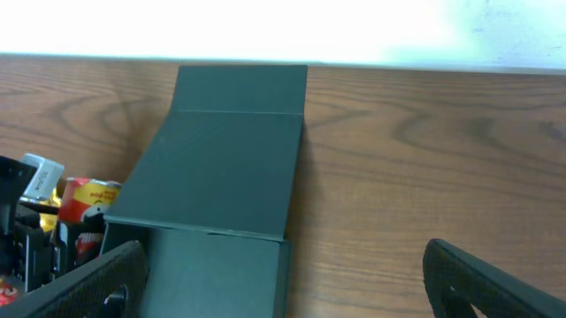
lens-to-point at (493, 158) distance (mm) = 341
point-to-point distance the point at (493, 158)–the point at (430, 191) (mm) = 85
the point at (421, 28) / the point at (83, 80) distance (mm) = 516
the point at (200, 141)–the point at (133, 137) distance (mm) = 128
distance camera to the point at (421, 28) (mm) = 342
